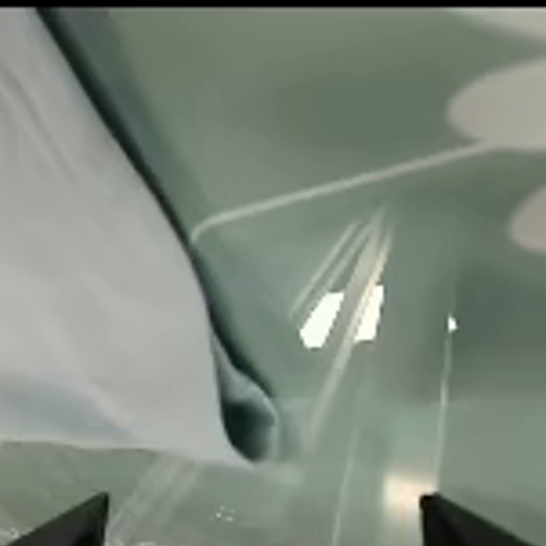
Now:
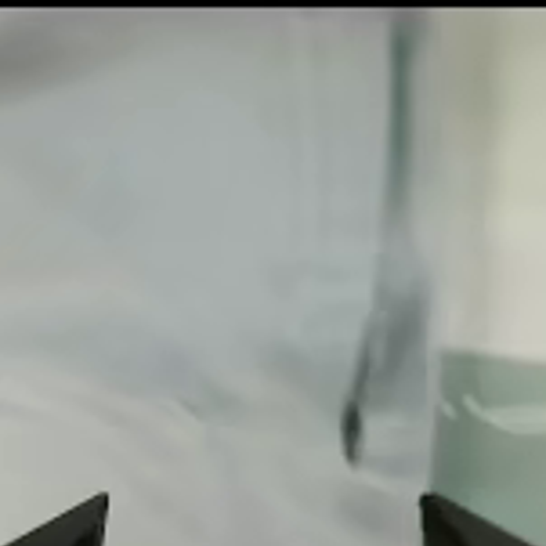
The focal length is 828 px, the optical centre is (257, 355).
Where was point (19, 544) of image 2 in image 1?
on the gripper
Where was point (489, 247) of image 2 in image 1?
out of view
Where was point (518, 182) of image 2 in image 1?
out of view
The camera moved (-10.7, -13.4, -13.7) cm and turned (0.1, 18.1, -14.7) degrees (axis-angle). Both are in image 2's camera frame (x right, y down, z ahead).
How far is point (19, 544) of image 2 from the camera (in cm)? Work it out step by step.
In image 1: it moves with the camera, so can't triangulate
Estimated depth: about 16.1 cm
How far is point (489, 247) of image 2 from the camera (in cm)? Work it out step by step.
In image 1: out of view, so can't triangulate
Estimated depth: about 20.9 cm
